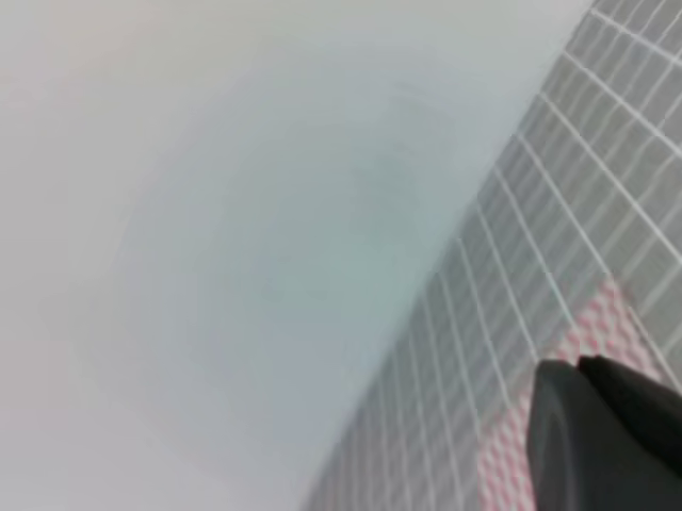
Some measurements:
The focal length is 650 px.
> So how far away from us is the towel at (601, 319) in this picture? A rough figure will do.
about 0.46m
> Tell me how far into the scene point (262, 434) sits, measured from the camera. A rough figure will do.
about 0.97m
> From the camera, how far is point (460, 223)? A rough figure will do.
about 0.79m
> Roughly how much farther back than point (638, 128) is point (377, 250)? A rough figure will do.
about 0.31m
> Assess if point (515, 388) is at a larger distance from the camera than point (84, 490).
nope
